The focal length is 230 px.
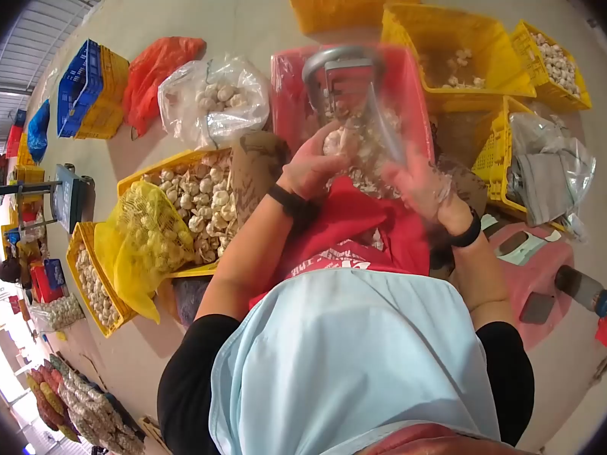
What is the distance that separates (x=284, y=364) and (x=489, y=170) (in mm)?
837

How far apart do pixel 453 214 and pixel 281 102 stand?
0.490 m

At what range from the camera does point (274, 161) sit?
1.319ft

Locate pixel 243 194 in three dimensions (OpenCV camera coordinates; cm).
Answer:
(-10.7, -5.9, 40.5)

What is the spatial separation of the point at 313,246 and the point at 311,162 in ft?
0.496

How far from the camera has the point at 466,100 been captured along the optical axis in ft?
1.840

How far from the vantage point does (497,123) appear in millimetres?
505

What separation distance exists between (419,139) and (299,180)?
400 mm

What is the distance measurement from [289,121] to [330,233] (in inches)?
13.87

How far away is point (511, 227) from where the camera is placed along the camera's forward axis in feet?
1.801

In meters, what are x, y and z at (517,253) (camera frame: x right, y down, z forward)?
(0.611, 0.076, 0.452)

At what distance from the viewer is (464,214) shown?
27.0 cm

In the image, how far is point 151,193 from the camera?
57.7 centimetres

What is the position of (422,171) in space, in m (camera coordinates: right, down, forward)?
(0.161, -0.076, 0.281)

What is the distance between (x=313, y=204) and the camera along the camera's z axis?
0.458m

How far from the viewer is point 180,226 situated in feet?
2.063

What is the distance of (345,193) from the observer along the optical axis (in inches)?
18.99
